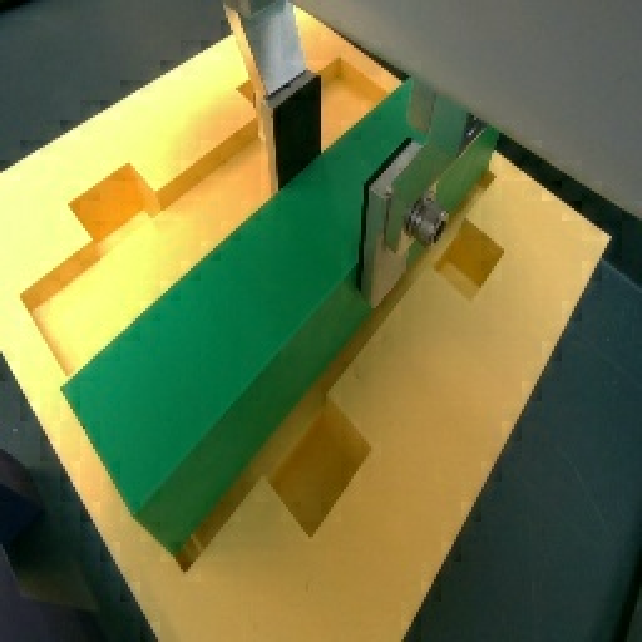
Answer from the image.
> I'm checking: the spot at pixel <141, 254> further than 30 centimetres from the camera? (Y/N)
N
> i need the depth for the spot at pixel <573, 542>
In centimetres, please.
18.4 centimetres
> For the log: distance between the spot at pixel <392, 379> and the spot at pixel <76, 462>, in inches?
4.5 inches
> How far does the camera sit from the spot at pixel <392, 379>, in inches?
6.0 inches
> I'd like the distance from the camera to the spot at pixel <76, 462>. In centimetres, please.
13.3 centimetres
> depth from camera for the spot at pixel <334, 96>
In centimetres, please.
24.2 centimetres
